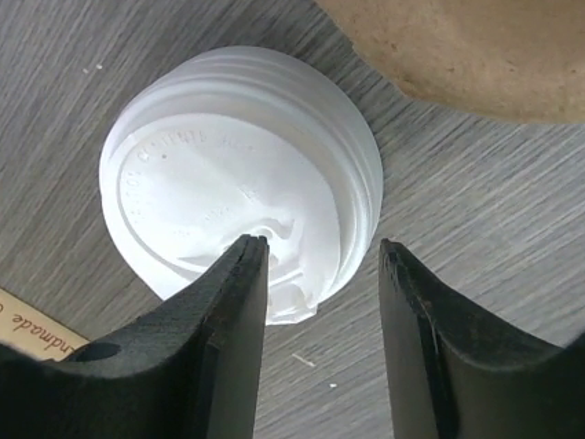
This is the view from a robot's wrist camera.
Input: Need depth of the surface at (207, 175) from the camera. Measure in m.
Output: 0.17 m.
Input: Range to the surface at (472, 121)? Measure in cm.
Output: 16 cm.
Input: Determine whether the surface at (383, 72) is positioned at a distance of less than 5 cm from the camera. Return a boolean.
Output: False
